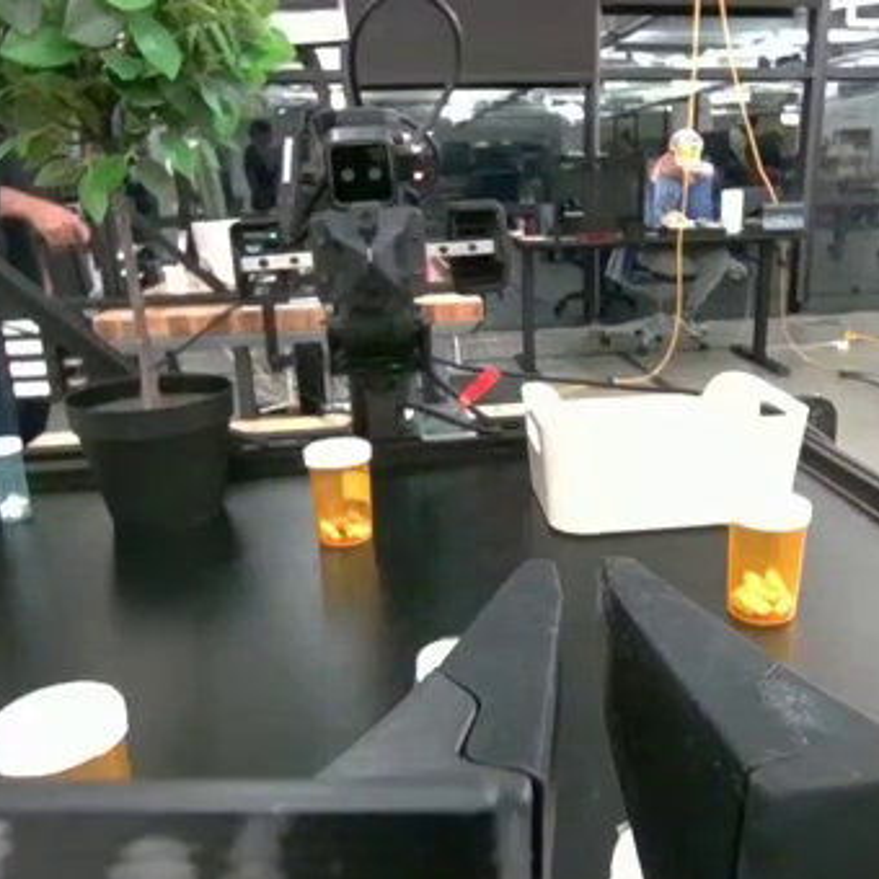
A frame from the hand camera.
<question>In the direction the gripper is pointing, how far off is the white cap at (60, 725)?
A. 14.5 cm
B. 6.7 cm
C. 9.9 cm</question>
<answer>A</answer>
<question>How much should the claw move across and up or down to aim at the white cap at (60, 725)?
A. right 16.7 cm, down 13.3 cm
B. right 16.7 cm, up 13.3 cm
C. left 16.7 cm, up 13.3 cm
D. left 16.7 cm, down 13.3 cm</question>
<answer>D</answer>
